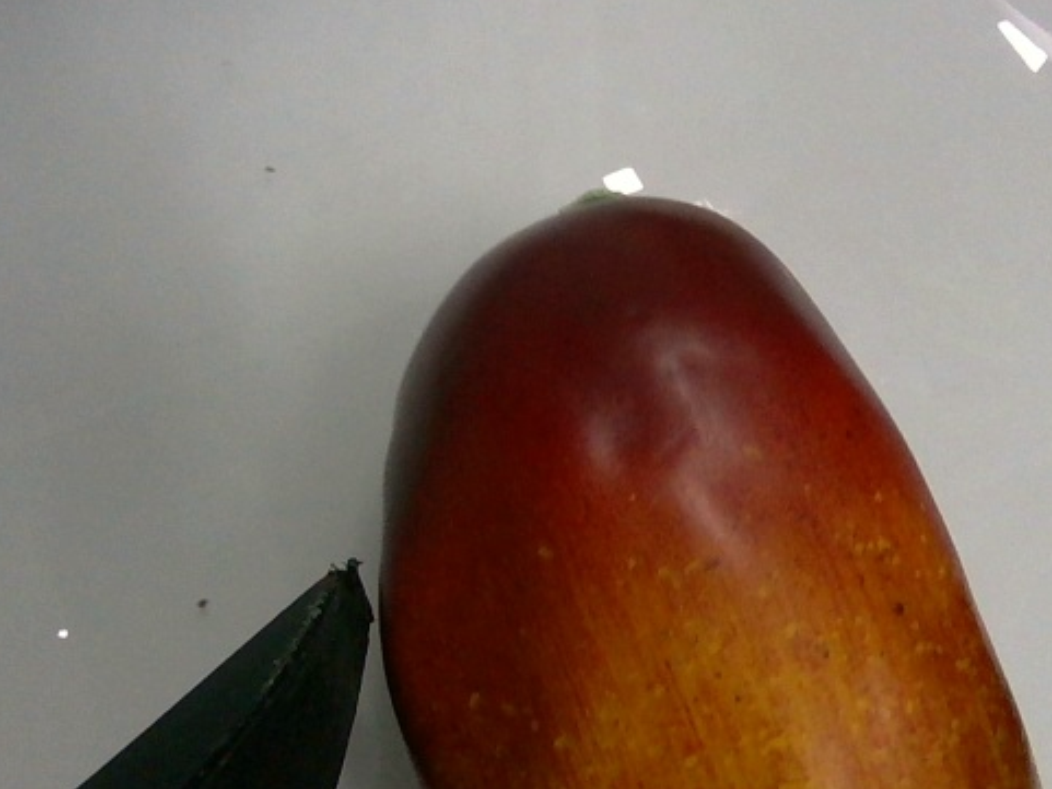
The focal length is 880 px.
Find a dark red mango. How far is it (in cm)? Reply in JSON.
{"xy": [707, 582], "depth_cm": 7.2}
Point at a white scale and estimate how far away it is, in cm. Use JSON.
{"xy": [184, 165], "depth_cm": 15.9}
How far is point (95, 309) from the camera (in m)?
0.148
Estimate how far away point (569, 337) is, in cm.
8.4
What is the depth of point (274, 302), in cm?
15.1
